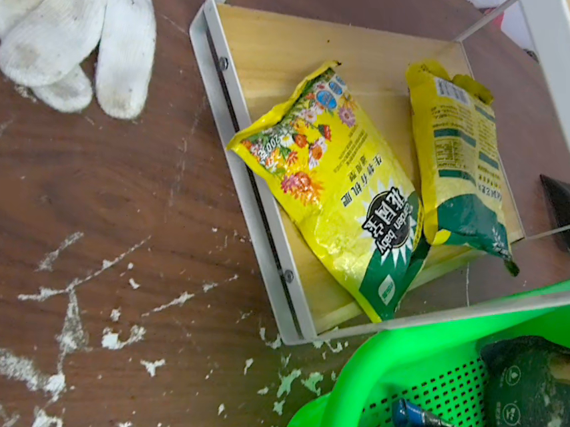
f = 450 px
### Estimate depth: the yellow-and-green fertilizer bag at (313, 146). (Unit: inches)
10.2 in

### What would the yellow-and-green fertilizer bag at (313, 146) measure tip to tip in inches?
5.4 in

